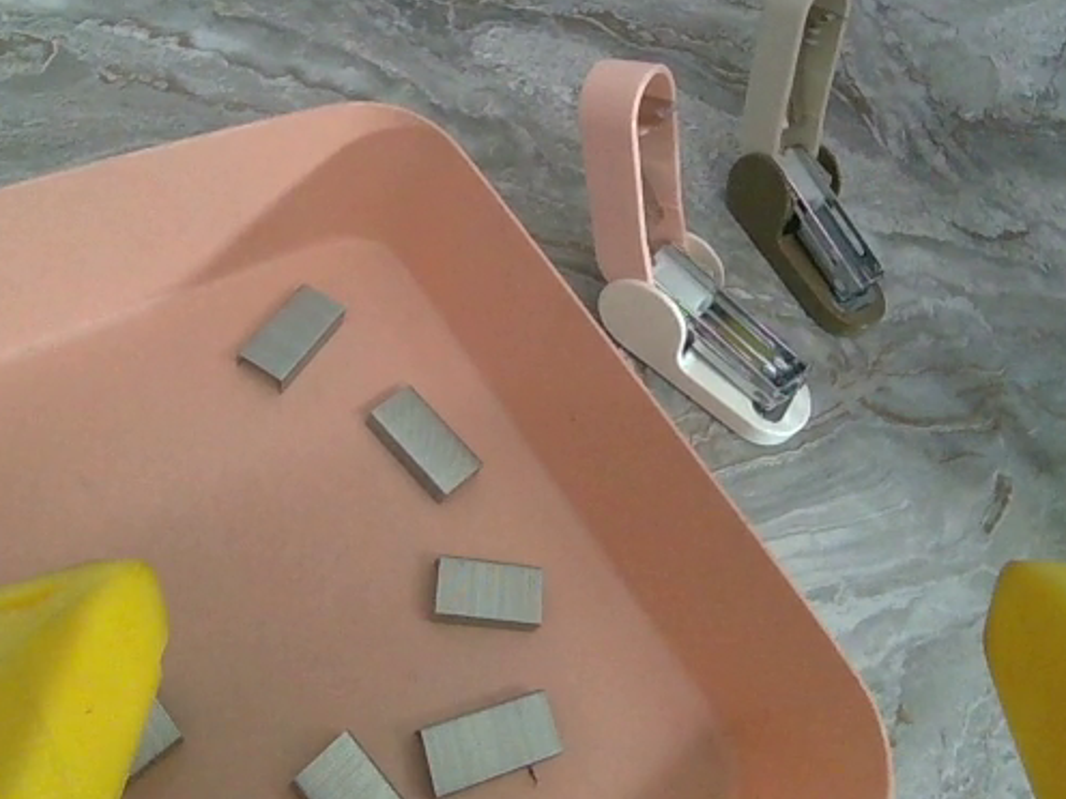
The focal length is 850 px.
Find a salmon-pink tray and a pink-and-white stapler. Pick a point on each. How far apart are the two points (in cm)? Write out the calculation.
Salmon-pink tray: at (725, 572), depth ≈ 17.2 cm
Pink-and-white stapler: at (693, 325), depth ≈ 22.3 cm
Difference across the image ≈ 4.9 cm
Depth difference = 22.3 - 17.2 = 5.1 cm
Total distance = sqrt(difference across the image^2 + depth difference^2) = sqrt(4.9^2 + 5.1^2) = 7.1 cm
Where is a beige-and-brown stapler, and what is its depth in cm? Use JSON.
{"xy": [811, 218], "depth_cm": 26.4}
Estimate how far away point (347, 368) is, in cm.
20.3
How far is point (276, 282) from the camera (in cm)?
20.9
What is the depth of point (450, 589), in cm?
17.8
